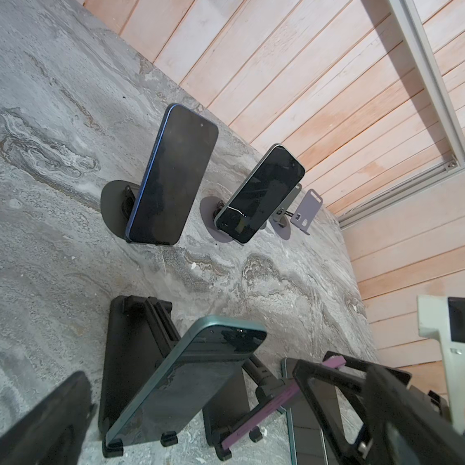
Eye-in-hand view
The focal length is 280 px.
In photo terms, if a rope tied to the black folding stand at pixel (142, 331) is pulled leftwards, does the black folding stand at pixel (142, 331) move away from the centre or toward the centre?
away from the centre

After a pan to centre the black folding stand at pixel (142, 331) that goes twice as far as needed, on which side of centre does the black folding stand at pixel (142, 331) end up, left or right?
right

